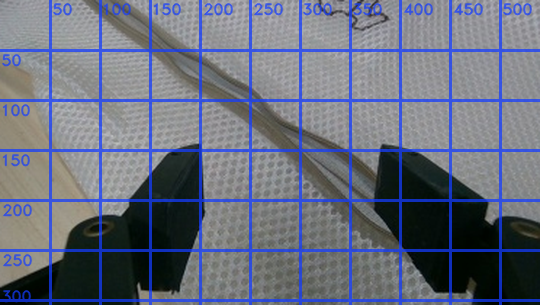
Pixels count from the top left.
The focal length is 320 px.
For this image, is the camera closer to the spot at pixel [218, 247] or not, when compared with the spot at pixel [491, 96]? yes
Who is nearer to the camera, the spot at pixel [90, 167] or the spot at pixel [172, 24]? the spot at pixel [90, 167]
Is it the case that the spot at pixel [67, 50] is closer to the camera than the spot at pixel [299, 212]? no
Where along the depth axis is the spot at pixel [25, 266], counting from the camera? ~12.8 centimeters
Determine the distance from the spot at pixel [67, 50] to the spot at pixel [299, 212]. ~15.5 centimeters
